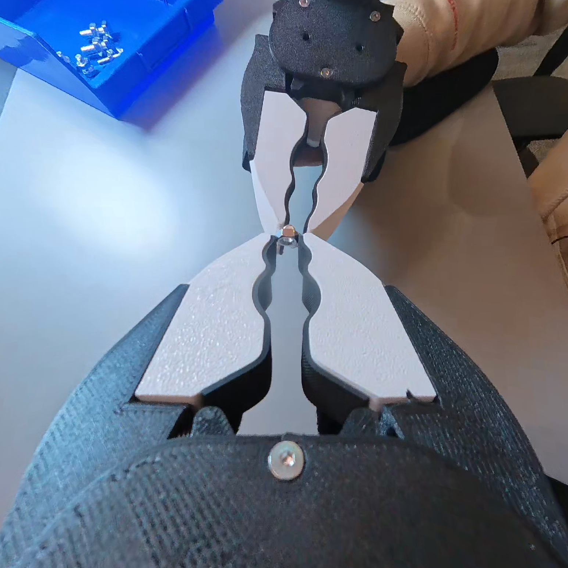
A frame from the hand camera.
Along the camera's viewing axis, the bolt located at <289, 231> is 14 cm out.
Along the camera's viewing axis, the blue bin located at <49, 0> is 39 cm out.
Along the camera's viewing axis, point <427, 1> is 22 cm out.
Along the camera's viewing axis, point <69, 87> is 31 cm out.
Along the camera's viewing axis, point <277, 292> is 26 cm out.
Along the camera's viewing axis, point <444, 212> is 26 cm out.
Of point <146, 252> and point <183, 76>, the more distant from the viewpoint is point <183, 76>.
Measured from the camera, point <444, 323> is 24 cm away.
